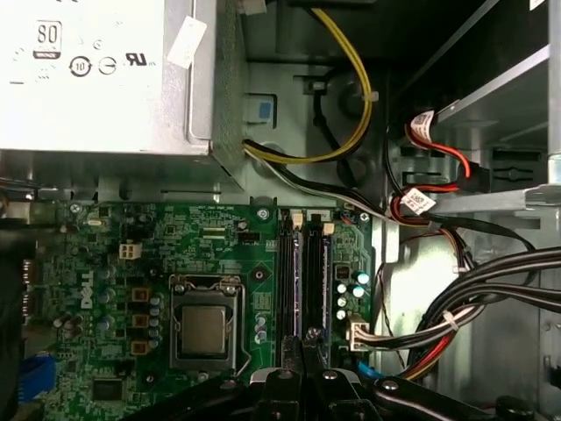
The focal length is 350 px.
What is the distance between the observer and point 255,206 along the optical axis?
24.9cm

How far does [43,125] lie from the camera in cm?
10.5

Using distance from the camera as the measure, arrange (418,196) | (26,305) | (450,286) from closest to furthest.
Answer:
(418,196), (450,286), (26,305)

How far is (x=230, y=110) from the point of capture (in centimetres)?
15.5

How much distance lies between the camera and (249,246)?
24.8 cm

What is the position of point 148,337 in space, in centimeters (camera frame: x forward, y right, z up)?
(24.3, -9.2, -8.6)

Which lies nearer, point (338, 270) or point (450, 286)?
point (450, 286)

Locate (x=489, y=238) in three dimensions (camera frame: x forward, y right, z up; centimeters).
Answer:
(20.8, 12.7, -1.4)

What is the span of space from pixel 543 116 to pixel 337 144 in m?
0.12

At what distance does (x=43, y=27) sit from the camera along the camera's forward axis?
0.10m

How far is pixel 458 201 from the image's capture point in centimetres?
15.8

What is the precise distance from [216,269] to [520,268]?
0.18 meters

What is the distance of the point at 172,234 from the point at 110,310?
0.07 meters

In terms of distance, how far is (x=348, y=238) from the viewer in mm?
250

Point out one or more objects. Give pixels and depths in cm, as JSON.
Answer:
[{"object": "silver power supply", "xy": [87, 80], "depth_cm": 10.6}]

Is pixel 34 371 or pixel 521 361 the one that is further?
pixel 521 361

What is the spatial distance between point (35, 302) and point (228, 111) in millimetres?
206

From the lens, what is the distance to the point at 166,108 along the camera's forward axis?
106 mm
